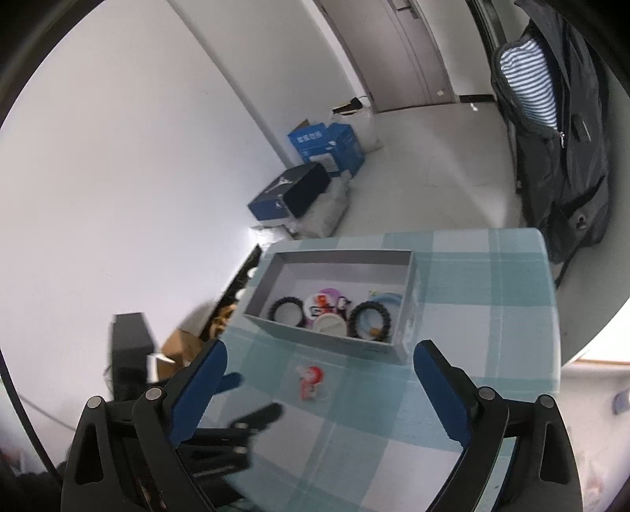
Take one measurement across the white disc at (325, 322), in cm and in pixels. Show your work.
True size ≈ 3.7 cm
Endpoints: (314, 320), (346, 327)
Size in pixels = √((346 − 314)² + (327 − 320)²) = 33 px
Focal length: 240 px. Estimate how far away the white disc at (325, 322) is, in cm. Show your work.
Depth = focal length × true size ÷ size in pixels = 240 × 3.7 ÷ 33 = 26.9 cm
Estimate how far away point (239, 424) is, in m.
0.157
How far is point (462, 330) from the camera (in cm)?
20.7
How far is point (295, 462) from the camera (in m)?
0.196
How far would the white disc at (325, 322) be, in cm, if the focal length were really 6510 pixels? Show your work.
Depth = focal length × true size ÷ size in pixels = 6510 × 3.7 ÷ 33 = 729.9 cm
